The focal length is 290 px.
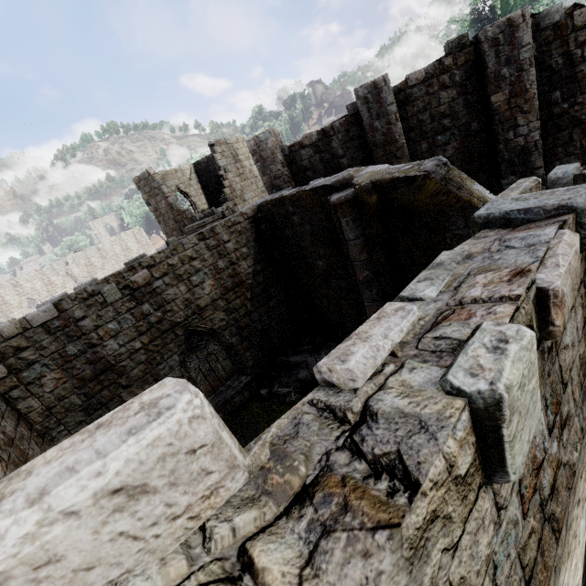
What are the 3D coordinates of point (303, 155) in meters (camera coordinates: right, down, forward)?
(0.47, -6.21, 13.20)

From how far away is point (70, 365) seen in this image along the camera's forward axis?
8023 mm

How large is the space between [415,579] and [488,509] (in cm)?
56

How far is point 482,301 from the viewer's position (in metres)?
1.43

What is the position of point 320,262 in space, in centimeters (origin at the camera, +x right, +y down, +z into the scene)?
(99, -108, 1034)

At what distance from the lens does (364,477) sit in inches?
35.9

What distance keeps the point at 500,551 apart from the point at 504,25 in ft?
45.9

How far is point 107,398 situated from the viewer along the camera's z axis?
8648 mm

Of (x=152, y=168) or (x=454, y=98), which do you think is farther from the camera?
(x=152, y=168)

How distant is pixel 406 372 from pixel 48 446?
31.9 feet

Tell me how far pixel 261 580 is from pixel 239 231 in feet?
35.4

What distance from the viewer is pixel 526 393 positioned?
1.09 meters

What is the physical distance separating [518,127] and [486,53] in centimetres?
273

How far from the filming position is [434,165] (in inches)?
254

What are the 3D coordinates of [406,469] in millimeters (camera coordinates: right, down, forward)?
(339, 528, 878)

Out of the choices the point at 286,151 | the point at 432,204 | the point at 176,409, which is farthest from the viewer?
the point at 286,151

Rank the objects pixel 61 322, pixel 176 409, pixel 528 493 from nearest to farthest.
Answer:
1. pixel 176 409
2. pixel 528 493
3. pixel 61 322

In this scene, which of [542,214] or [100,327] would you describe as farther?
[100,327]

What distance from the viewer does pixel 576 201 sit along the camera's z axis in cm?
206

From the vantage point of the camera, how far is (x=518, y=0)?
26.3 metres

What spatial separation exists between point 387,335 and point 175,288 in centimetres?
924

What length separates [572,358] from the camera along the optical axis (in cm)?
226

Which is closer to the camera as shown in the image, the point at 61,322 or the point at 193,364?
the point at 61,322
